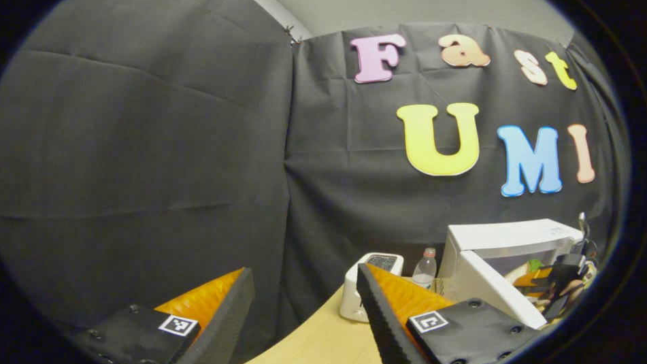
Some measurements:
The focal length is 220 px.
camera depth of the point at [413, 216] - 78.2 cm
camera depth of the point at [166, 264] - 42.9 cm
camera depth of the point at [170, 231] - 45.7 cm
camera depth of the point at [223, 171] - 63.6 cm
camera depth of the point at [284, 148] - 97.8 cm
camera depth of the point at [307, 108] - 98.6 cm
